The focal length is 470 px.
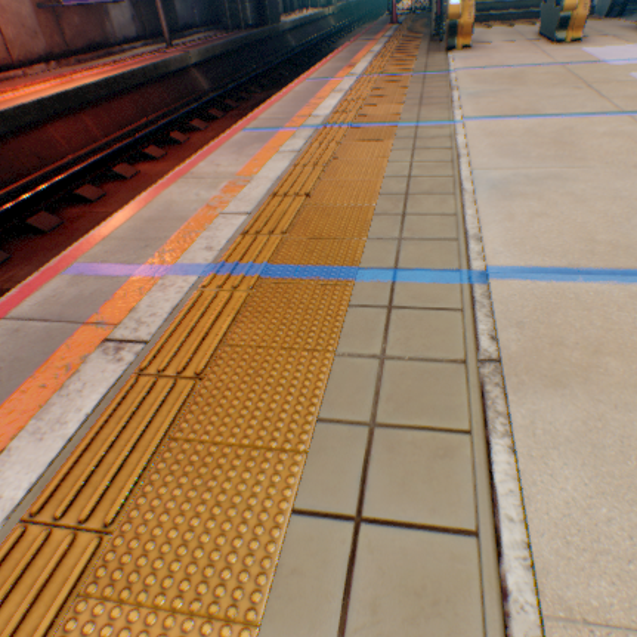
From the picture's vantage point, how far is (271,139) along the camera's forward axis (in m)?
4.76

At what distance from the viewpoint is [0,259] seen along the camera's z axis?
582 centimetres

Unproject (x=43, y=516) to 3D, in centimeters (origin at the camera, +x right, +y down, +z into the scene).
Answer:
(-82, 58, 151)

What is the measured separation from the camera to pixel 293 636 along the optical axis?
1.19 meters

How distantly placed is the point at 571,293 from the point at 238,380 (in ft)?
4.95

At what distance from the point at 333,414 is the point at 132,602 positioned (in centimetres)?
77

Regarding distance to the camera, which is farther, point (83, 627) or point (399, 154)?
point (399, 154)

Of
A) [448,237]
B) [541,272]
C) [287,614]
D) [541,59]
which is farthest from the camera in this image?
[541,59]

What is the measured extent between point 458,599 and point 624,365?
3.47 feet

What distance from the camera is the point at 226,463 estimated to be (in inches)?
62.7

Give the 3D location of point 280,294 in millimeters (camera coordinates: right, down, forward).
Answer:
(-185, -126, 2362)

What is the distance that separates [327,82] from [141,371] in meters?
6.62

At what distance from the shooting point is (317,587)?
49.7 inches

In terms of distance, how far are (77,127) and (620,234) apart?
958 centimetres

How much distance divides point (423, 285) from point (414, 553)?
4.27 feet

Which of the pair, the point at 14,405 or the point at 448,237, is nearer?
the point at 14,405

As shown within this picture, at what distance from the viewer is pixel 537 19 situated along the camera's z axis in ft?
39.5

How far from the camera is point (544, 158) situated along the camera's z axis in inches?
137

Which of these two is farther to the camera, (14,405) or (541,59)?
(541,59)

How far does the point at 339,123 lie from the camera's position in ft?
16.3

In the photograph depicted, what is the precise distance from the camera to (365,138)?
444cm

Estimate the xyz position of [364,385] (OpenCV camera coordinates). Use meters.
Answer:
(0.18, 0.25, 1.81)

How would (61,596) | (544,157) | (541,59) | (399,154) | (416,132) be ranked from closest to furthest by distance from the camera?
1. (61,596)
2. (544,157)
3. (399,154)
4. (416,132)
5. (541,59)
